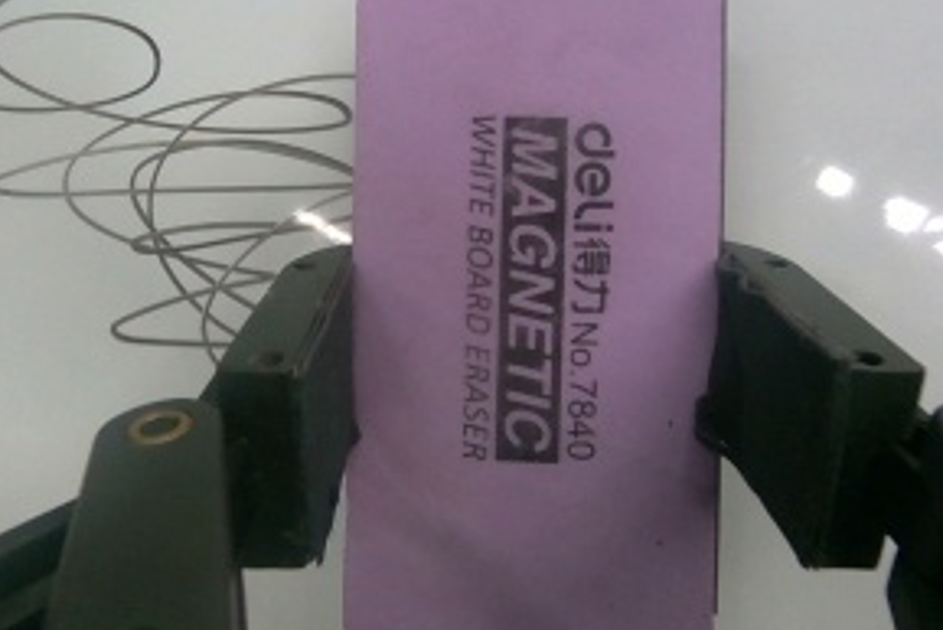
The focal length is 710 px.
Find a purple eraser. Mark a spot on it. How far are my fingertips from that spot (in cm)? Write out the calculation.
Where the fingertips would meet: at (524, 298), depth ≈ 11.2 cm
Purple eraser: at (540, 187), depth ≈ 9.3 cm
Ahead = object depth − fingertip depth = 9.3 − 11.2 = -1.9 cm
Right of the fingertips ≈ 0.1 cm
Down from the fingertips ≈ -1.6 cm
Straight-line distance = √(ahead² + right² + down²) = √((-1.9)² + 0.1² + (-1.6)²) = 2.5 cm
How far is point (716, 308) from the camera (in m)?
0.094
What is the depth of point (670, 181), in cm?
9.3
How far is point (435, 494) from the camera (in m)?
0.095
